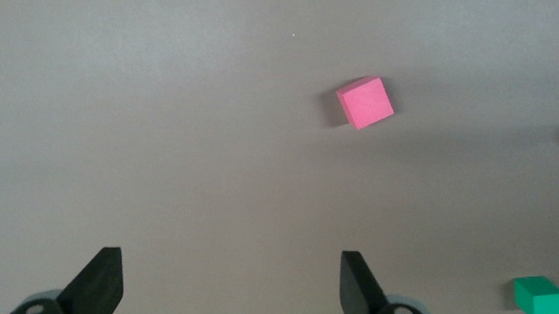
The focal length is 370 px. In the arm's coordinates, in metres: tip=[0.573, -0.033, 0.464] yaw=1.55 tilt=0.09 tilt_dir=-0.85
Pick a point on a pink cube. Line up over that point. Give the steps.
Pink cube: at (365, 101)
Going straight down, the gripper lands at: (268, 126)
Gap right in the image ≈ 0.147 m
Gap up in the image ≈ 0.044 m
Image right, in the arm's axes = (cos(yaw), sin(yaw)) = (cos(1.55), sin(1.55)) = (0.021, 1.000)
Image up, in the arm's axes = (-sin(yaw), cos(yaw)) = (-1.000, 0.021)
Move = gap right · image right + gap up · image up = 0.147 · (0.021, 1.000) + 0.044 · (-1.000, 0.021) = (-0.041, 0.148) m
New position = tip + move = (0.573, -0.033) + (-0.041, 0.148) = (0.532, 0.115) m
Length of the move = √((-0.041)² + 0.148²) = 0.154 m
Lined up before moving (within 0.02 m)? 0.154 ≥ 0.02, so no
